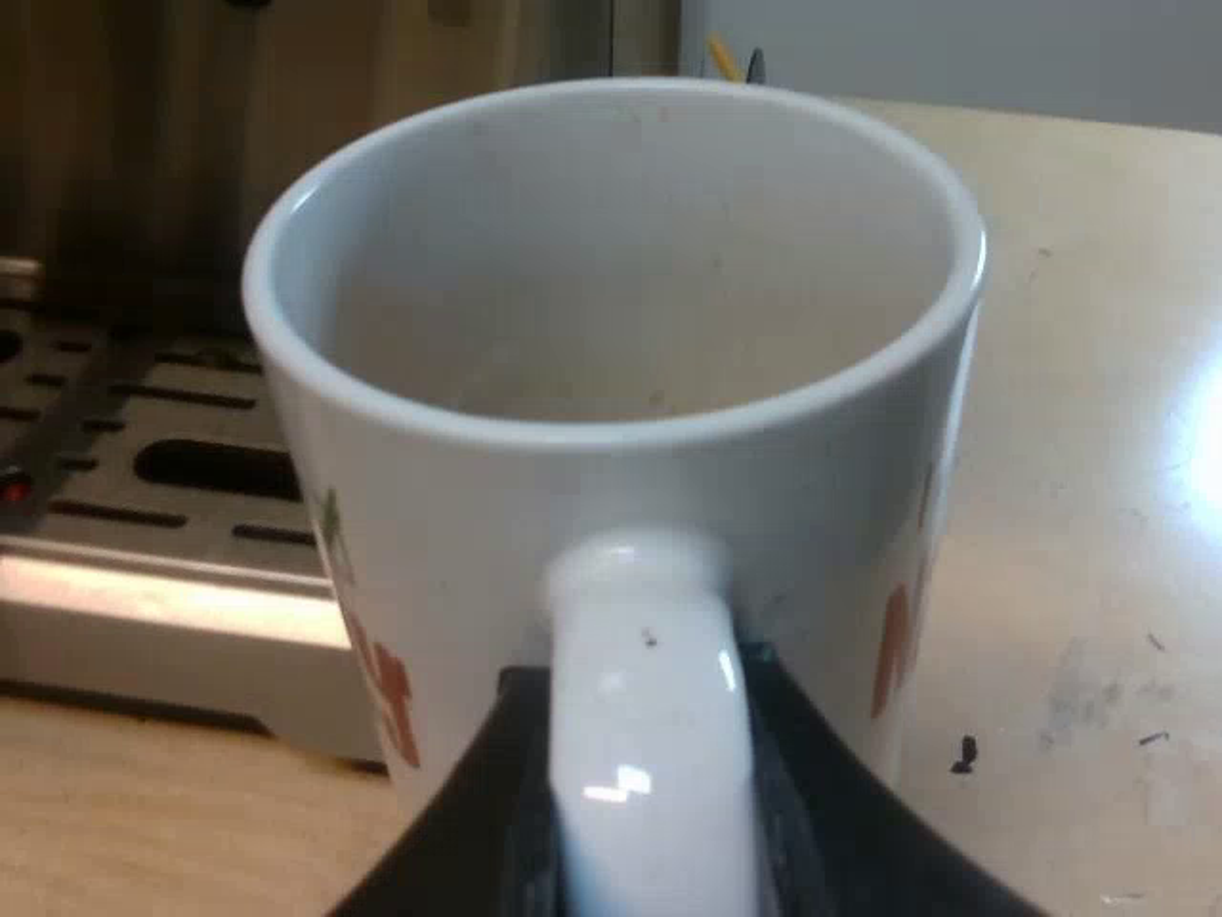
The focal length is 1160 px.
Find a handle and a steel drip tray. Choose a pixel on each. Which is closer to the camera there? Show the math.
Handle: at (652, 730), depth ≈ 9.2 cm
Steel drip tray: at (163, 581), depth ≈ 29.0 cm
Depths: 9.2 < 29.0
Closer: handle
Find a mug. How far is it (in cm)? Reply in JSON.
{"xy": [617, 344], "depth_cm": 18.3}
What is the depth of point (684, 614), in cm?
10.5
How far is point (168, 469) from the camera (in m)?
0.33
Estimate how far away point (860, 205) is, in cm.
15.2
